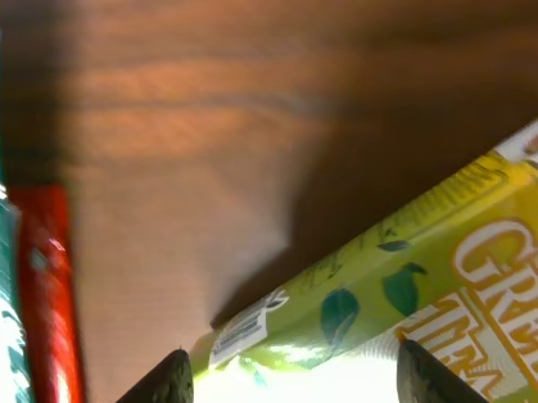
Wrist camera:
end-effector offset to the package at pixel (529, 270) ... right 2.0 inches, up 1.0 inches and forward 0.2 inches
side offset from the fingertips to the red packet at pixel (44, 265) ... left 3.7 inches
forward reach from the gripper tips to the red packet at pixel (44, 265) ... 2.6 inches
